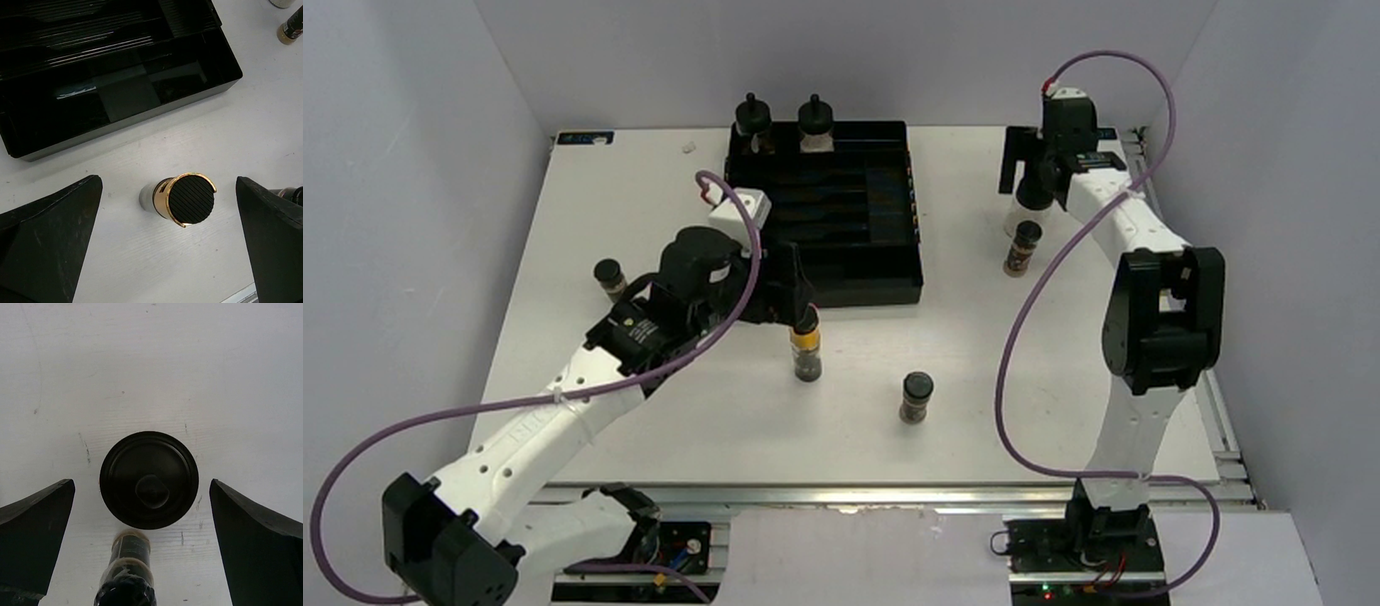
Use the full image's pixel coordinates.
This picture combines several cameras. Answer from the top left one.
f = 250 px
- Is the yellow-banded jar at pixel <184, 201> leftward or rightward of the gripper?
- The yellow-banded jar at pixel <184, 201>? right.
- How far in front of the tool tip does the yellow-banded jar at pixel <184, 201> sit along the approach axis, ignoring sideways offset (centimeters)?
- Approximately 1.1 centimeters.
